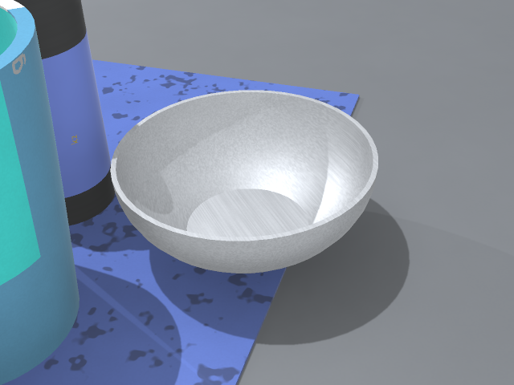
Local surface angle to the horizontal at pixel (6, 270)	86°
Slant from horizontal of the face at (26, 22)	0°
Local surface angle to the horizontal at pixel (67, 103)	90°
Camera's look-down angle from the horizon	37°
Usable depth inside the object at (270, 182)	3.6 centimeters
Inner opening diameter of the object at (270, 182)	9.9 centimeters
